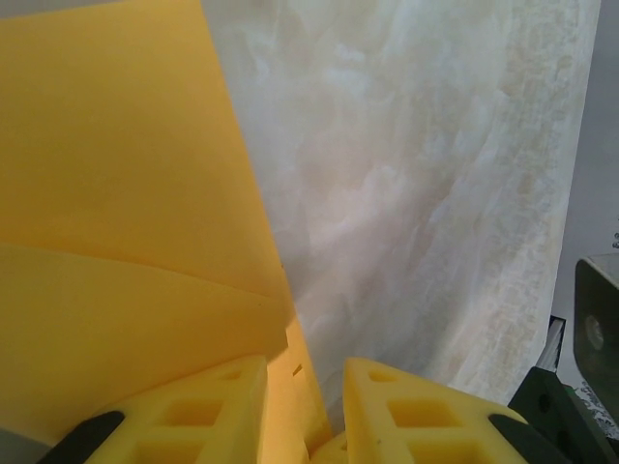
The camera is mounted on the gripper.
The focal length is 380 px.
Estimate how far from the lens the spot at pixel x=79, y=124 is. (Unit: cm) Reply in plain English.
The range from the camera to the spot at pixel x=79, y=124 is 6.0 centimetres.

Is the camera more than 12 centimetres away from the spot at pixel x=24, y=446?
Nope

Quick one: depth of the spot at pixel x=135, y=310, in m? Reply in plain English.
The spot at pixel x=135, y=310 appears at a camera distance of 0.072 metres.

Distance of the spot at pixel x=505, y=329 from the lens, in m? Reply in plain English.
Measured from the camera, the spot at pixel x=505, y=329 is 0.302 metres away.

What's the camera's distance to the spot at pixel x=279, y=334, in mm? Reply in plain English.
The z-distance from the camera to the spot at pixel x=279, y=334 is 105 millimetres.

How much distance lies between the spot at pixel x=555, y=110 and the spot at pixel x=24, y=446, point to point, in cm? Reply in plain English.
Taking depth into account, the spot at pixel x=555, y=110 and the spot at pixel x=24, y=446 are 34.7 centimetres apart.

